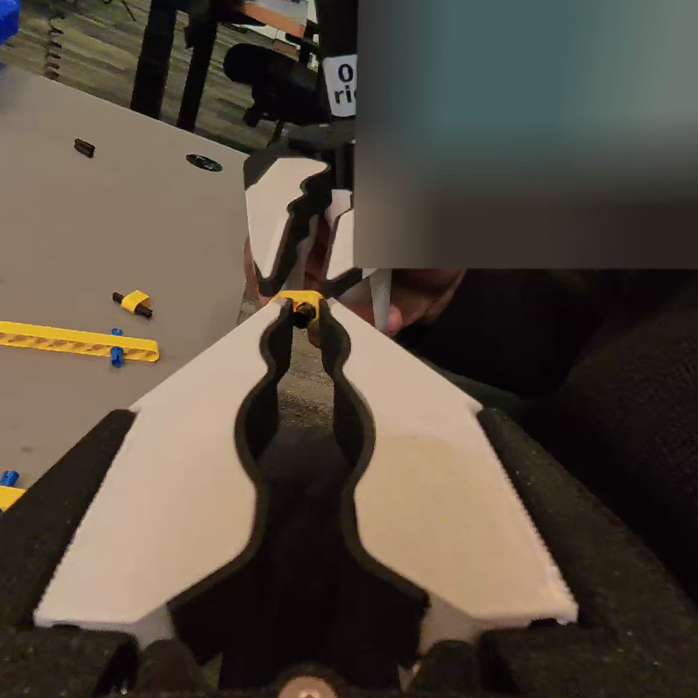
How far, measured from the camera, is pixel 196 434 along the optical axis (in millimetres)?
88

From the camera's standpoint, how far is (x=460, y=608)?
0.065 meters

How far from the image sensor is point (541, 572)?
0.231 ft

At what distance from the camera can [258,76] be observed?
2.072 meters

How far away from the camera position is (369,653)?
215mm

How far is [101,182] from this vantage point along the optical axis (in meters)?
0.394

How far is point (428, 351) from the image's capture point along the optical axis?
1.153 ft
